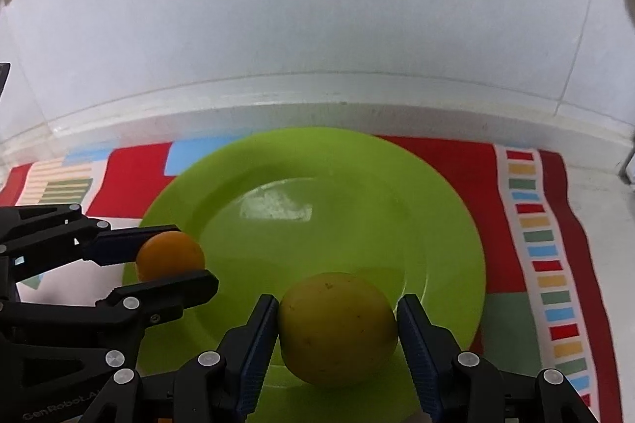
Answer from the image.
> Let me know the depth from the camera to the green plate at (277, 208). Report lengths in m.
0.201 m
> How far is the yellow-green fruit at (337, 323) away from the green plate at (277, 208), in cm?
11.6 cm
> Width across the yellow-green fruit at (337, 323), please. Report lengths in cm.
4.5 cm
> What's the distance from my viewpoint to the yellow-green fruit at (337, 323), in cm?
10.2 cm
